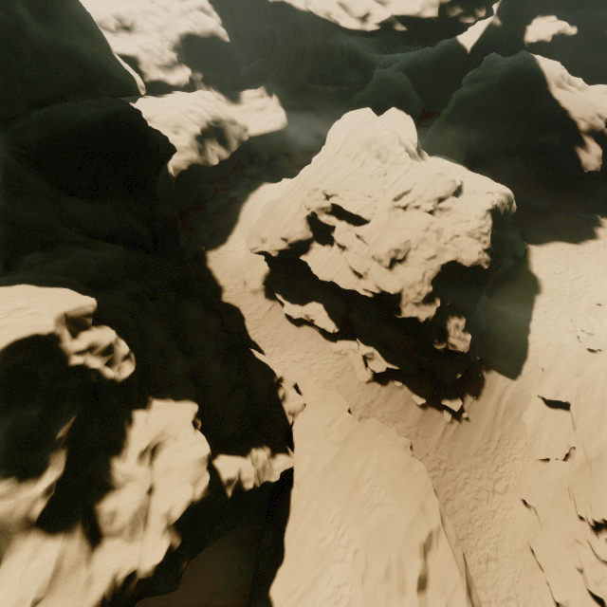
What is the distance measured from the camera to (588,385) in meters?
15.4

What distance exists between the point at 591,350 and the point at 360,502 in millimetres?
16929

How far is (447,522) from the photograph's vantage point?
1122cm

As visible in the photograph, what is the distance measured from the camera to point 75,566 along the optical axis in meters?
5.97

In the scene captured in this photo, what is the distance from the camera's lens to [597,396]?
14672 mm

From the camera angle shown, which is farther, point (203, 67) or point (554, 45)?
point (554, 45)

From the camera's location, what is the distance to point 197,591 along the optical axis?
12289 mm

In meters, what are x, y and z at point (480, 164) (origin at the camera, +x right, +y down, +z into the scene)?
(18.98, -14.91, 32.56)

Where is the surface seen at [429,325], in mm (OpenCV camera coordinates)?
(6877, 1220, 16609)

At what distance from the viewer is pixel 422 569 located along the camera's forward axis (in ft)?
31.2

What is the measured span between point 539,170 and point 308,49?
26814 millimetres

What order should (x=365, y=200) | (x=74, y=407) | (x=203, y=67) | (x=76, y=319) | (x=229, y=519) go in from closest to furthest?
(x=74, y=407) < (x=76, y=319) < (x=229, y=519) < (x=365, y=200) < (x=203, y=67)

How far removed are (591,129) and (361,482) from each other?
36.2m

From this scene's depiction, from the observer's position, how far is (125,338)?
29.4 feet

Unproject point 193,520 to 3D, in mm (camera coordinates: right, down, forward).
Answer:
(-2812, 5514, 7723)

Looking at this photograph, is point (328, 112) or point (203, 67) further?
point (328, 112)

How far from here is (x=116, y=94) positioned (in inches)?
744

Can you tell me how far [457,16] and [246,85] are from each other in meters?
21.8

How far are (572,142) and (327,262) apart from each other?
87.5ft

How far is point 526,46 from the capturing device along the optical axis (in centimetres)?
4406

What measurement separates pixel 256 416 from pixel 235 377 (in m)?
1.85

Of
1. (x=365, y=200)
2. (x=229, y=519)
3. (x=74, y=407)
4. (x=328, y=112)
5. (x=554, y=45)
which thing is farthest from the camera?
(x=554, y=45)

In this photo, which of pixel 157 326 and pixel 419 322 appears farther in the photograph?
pixel 419 322
